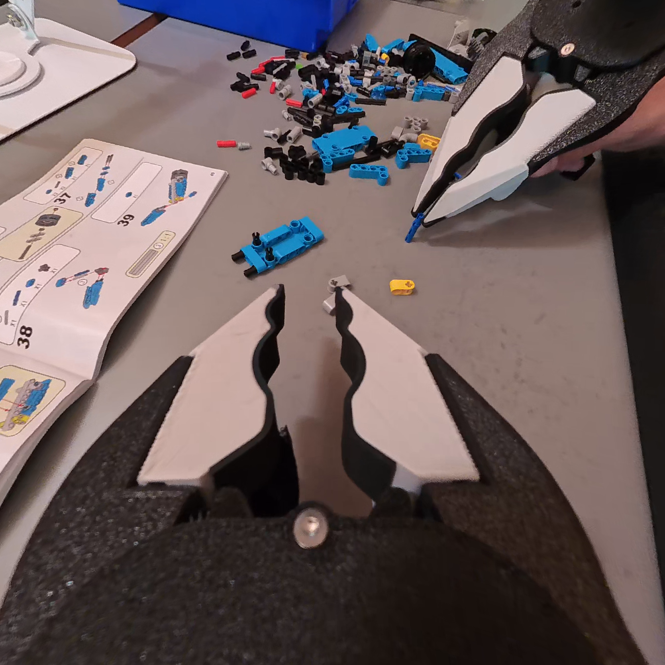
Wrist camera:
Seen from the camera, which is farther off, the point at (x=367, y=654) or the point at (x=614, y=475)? point at (x=614, y=475)
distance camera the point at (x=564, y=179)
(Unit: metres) 0.297
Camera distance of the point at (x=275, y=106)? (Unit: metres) 0.304
